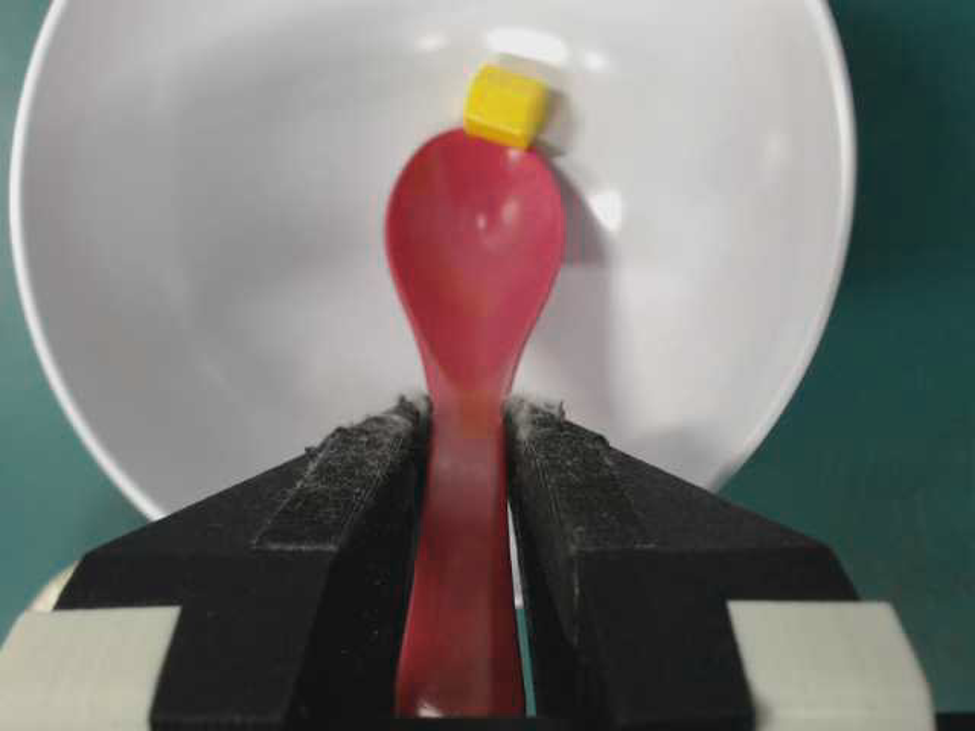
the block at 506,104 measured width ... 1.8 centimetres
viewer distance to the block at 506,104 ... 21.0 centimetres
